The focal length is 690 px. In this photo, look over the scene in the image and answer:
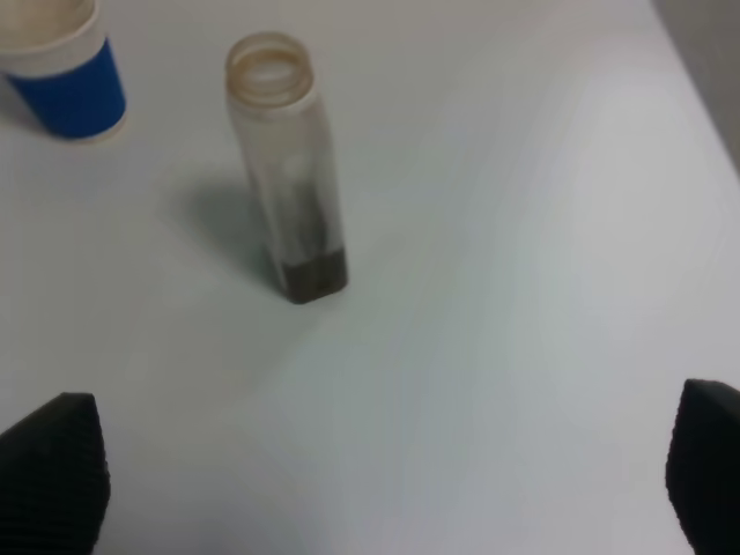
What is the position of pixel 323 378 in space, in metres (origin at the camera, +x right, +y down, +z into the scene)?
(-0.024, 0.053, 0.380)

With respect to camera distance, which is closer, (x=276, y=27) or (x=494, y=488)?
(x=494, y=488)

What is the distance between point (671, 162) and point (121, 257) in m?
0.361

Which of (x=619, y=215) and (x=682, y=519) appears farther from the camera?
(x=619, y=215)

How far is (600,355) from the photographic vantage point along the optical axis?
387mm

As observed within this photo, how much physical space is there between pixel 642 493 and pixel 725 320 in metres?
0.120

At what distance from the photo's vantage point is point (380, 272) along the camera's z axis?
42.1cm

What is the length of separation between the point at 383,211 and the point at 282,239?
4.29 inches

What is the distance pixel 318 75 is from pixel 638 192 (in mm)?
244

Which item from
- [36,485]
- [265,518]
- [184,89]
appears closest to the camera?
[36,485]

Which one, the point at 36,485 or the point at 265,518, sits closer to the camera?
the point at 36,485

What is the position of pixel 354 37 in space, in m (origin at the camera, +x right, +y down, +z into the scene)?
(-0.010, -0.192, 0.550)

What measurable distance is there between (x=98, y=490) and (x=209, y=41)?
0.494 metres

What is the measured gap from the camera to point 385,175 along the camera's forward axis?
0.466m

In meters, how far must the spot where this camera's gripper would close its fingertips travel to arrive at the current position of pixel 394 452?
0.243

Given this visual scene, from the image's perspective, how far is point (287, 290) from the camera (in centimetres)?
39.8

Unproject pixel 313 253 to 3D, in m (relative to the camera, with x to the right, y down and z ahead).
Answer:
(-0.029, -0.015, 0.373)

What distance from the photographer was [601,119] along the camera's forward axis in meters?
0.492

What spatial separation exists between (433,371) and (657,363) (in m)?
0.123

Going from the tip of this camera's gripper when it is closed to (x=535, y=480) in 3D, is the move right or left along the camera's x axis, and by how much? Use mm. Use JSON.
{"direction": "right", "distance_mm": 79}

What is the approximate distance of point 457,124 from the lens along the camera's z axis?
1.614 ft

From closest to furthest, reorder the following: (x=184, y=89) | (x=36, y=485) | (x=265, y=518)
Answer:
(x=36, y=485) < (x=265, y=518) < (x=184, y=89)

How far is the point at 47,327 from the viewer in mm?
402

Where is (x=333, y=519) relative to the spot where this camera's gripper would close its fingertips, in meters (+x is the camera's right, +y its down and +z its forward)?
(-0.021, 0.084, 0.218)

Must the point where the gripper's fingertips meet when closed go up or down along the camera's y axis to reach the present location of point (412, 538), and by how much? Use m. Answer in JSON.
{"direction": "down", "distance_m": 0.091}

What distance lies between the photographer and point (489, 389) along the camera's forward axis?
1.233ft

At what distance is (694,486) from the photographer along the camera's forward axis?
0.114 metres
